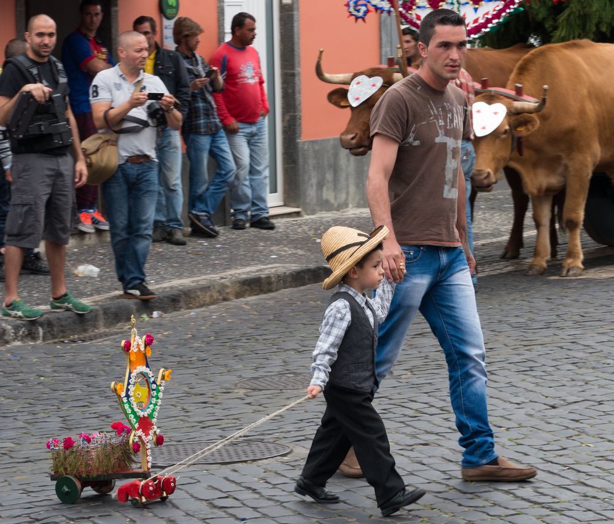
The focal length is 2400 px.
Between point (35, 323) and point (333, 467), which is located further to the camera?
point (35, 323)

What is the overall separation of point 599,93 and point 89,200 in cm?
512

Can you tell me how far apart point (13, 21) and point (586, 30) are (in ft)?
23.4

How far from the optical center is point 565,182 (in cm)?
2195

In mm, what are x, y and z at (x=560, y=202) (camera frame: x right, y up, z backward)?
(2484, 583, -23437)

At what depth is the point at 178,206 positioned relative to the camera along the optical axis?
23625mm

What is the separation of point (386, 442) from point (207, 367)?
5.79 meters

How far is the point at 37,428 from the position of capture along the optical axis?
1291 centimetres

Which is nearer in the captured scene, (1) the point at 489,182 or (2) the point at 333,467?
(2) the point at 333,467

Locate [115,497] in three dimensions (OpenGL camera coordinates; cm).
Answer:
(-85, -105, -1067)

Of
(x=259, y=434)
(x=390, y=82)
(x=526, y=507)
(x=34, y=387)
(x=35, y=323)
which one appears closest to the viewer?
(x=526, y=507)

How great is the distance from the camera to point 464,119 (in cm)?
1143

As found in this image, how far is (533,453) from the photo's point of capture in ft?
37.9

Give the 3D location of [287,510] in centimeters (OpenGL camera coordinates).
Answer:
(-9, -106, -1020)

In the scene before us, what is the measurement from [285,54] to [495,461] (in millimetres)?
18190

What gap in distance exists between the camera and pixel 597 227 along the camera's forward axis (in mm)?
23484

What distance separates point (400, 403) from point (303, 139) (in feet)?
51.6

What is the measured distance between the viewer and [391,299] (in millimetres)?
10680

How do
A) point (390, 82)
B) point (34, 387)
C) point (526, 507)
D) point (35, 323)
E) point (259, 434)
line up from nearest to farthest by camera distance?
1. point (526, 507)
2. point (259, 434)
3. point (34, 387)
4. point (35, 323)
5. point (390, 82)

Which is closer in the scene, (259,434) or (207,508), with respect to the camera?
(207,508)

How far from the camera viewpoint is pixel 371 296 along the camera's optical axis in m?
11.5

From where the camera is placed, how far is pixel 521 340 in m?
16.5

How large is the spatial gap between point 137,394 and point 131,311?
8495 mm
